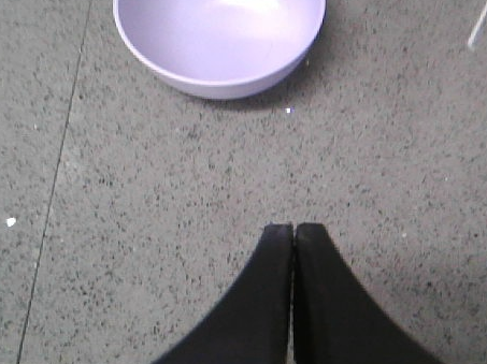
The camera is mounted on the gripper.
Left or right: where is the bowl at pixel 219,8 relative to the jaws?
Left
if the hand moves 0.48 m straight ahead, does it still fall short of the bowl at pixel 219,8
No
